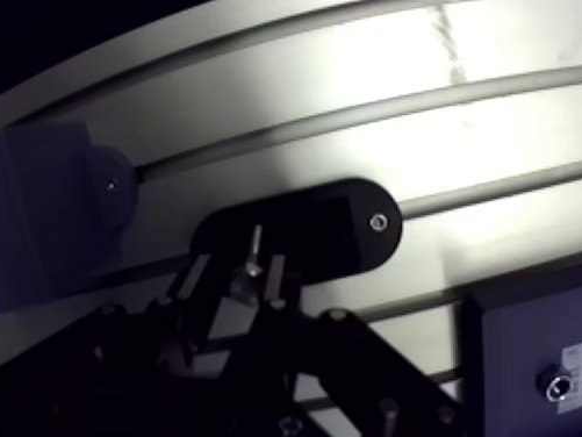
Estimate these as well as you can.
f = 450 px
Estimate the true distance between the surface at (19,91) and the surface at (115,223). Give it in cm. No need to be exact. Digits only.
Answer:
10
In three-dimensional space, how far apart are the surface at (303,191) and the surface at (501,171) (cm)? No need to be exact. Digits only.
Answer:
10
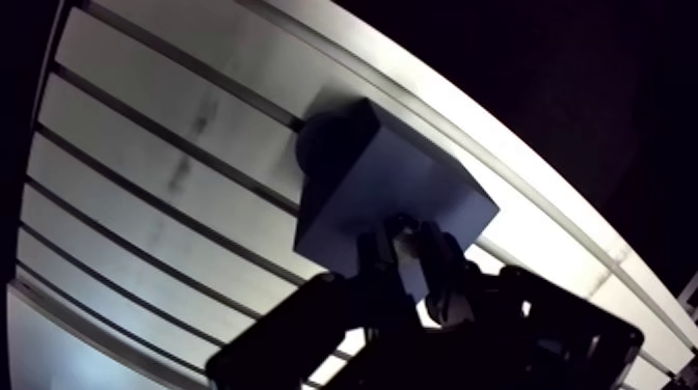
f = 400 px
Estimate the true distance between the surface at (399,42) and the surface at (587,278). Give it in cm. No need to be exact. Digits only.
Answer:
25
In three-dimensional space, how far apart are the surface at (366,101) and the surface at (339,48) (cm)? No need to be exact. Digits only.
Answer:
4
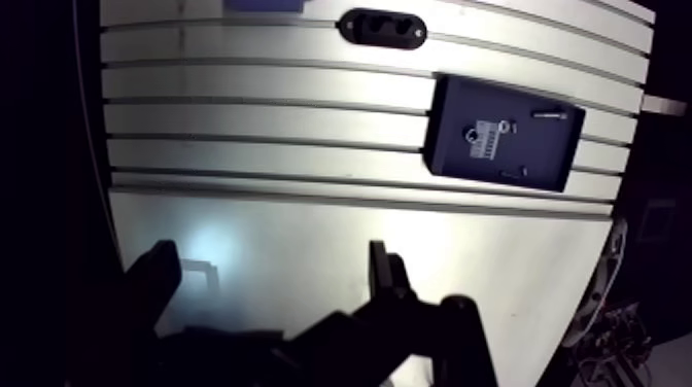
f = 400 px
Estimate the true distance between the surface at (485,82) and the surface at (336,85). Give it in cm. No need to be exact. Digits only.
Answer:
19
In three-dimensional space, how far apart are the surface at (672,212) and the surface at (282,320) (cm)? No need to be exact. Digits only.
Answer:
231
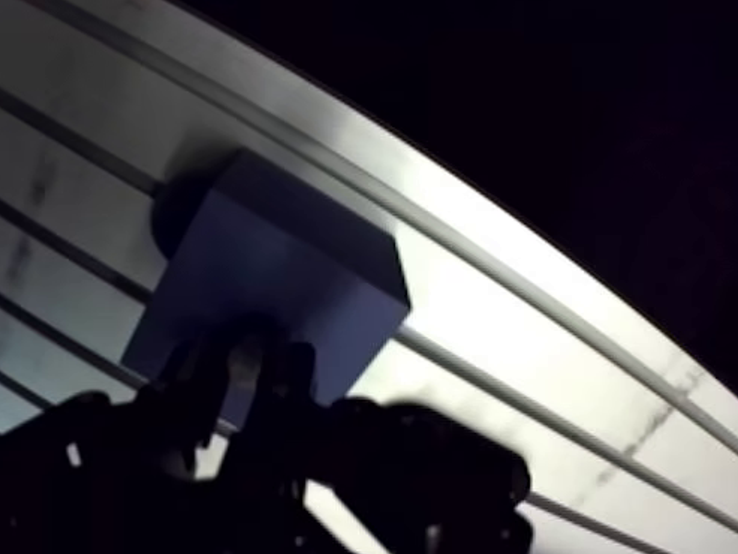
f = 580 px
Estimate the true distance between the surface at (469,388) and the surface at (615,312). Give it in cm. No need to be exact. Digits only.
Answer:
8
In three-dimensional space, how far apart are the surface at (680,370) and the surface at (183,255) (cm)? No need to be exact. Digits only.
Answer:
26
